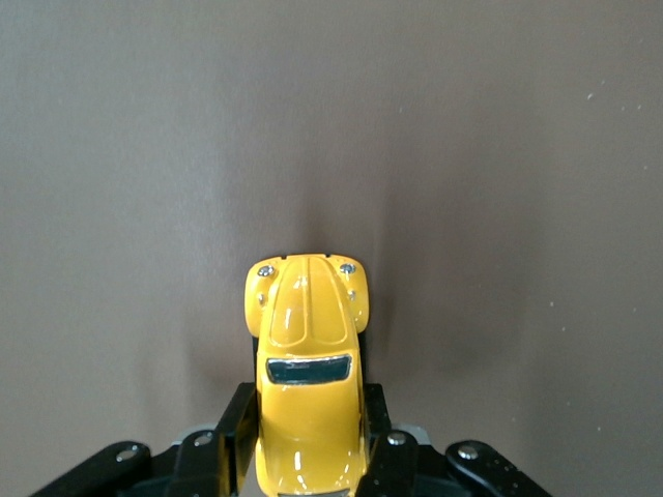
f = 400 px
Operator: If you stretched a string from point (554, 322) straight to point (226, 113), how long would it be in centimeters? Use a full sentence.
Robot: Between point (554, 322) and point (226, 113), the distance is 16.7 cm.
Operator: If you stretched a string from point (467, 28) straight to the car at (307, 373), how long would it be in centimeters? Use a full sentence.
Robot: Between point (467, 28) and the car at (307, 373), the distance is 15.0 cm.
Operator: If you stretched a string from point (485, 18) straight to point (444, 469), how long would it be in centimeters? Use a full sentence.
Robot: Between point (485, 18) and point (444, 469), the distance is 16.8 cm.
